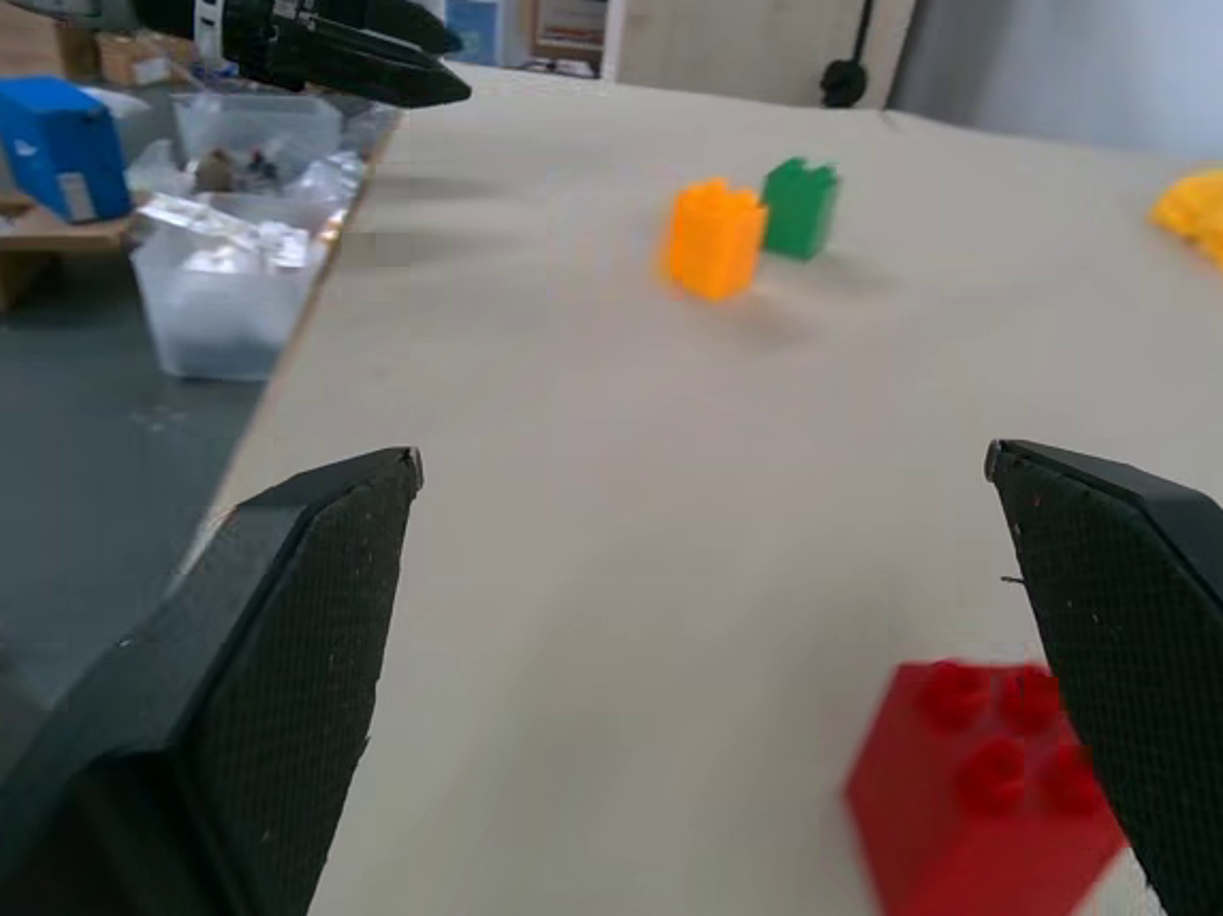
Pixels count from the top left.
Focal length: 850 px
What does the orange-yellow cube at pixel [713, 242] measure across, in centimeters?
It measures about 4.0 cm.
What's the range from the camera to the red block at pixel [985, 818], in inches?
I'd say 4.8 in.
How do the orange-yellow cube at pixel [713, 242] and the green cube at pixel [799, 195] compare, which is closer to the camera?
the orange-yellow cube
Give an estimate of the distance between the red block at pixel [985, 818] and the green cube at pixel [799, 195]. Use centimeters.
Looks like 33.1 cm.
